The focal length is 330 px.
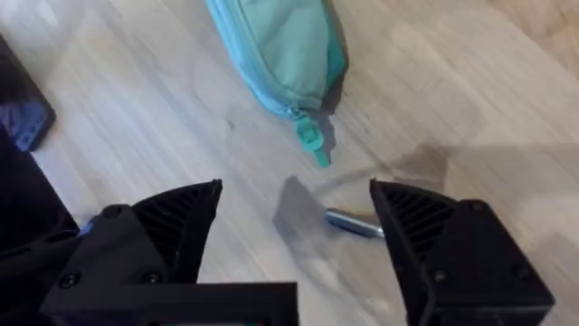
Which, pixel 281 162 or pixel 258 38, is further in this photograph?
pixel 281 162

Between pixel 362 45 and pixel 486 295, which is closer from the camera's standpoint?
pixel 486 295

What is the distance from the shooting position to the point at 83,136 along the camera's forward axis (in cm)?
38.7

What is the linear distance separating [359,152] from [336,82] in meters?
0.06

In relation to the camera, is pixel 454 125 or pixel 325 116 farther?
pixel 325 116

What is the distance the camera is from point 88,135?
383 millimetres

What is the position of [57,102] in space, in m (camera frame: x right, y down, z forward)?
(-0.285, -0.067, 0.400)

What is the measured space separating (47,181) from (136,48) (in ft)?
0.70

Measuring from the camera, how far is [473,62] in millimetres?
240

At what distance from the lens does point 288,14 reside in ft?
0.70

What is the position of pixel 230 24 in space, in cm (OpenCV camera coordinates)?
(-3.8, -8.1, 20.1)

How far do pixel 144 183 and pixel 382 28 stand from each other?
282 mm

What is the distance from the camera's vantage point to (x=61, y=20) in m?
0.39

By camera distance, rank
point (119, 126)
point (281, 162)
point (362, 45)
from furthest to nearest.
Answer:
point (119, 126), point (281, 162), point (362, 45)

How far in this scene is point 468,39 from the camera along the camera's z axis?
0.24 meters

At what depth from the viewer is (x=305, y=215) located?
0.960 feet

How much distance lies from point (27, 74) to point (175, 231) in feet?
1.38

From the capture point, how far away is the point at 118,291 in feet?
0.33

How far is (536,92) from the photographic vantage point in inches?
8.95

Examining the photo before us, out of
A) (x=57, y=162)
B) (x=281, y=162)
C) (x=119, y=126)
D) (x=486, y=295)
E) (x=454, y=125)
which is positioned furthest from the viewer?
(x=57, y=162)

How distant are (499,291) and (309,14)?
0.635 feet

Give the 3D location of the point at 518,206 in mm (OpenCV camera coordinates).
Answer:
(160, 34, 235)

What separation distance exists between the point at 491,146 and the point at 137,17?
1.167 feet
